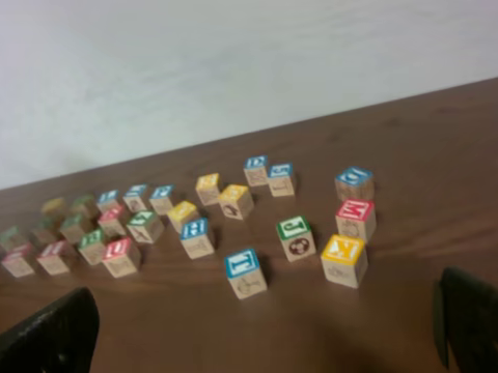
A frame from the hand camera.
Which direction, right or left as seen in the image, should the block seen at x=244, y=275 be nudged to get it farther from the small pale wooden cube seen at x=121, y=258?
right
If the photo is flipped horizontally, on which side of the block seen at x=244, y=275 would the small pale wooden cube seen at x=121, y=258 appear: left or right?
right
